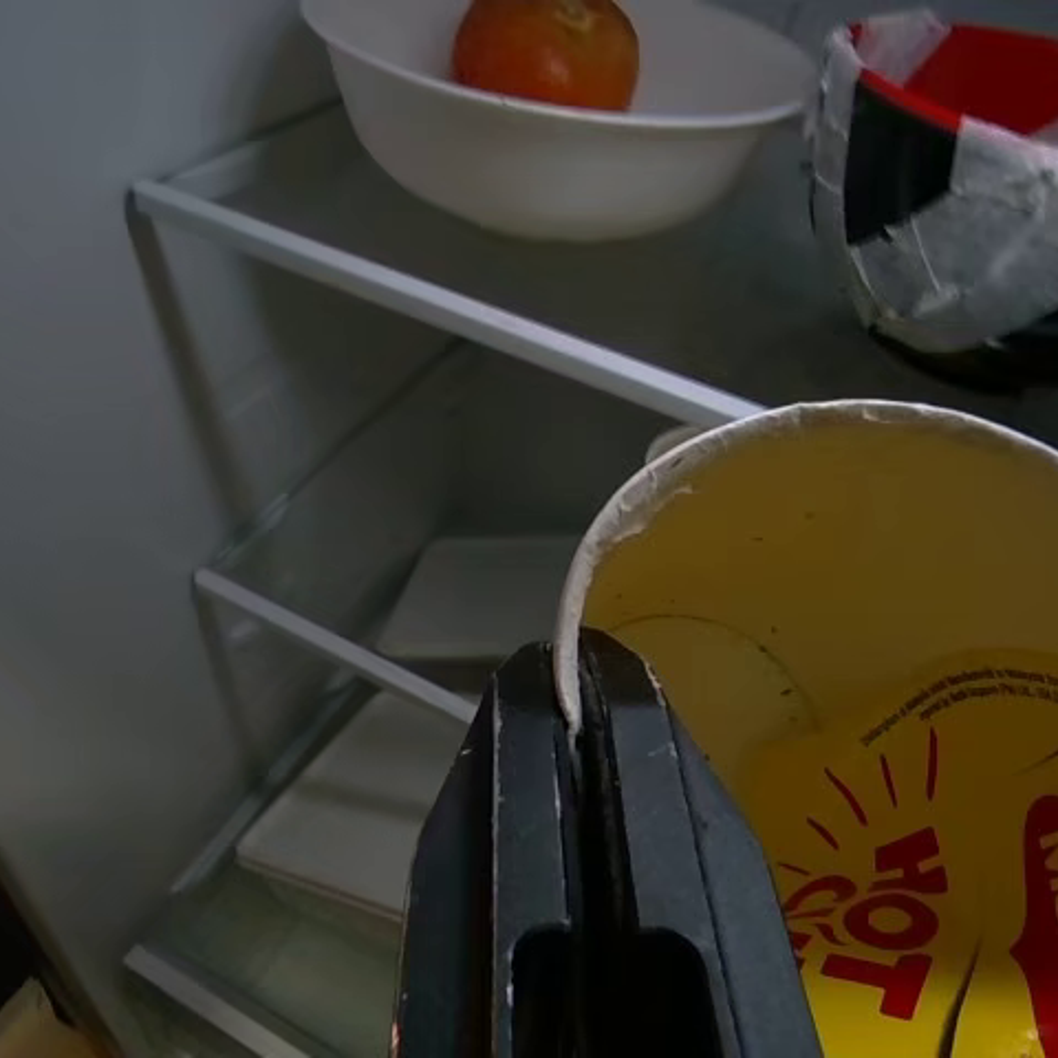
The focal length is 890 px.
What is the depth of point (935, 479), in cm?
11.4
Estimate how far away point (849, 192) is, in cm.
22.2
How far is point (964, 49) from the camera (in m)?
0.267
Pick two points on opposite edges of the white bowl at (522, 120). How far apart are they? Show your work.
True size ≈ 12.7 cm
Opposite edges: (351, 120), (785, 120)
Size in pixels = 785 − 351 = 434 px
